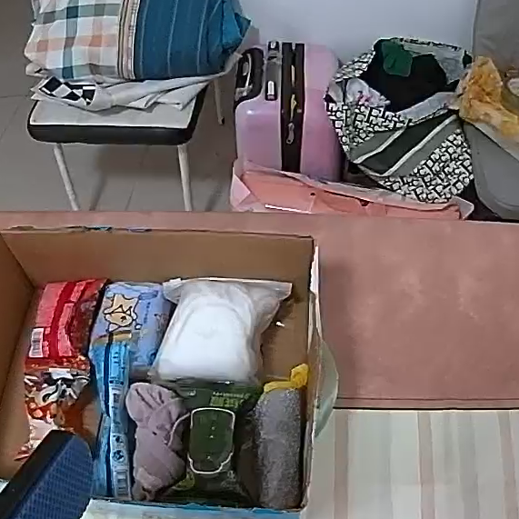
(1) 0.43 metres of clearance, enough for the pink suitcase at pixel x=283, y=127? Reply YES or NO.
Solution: YES
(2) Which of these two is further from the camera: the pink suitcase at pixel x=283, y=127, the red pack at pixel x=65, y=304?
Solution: pink suitcase
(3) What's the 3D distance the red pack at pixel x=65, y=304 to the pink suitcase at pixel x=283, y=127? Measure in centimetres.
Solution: 72.4
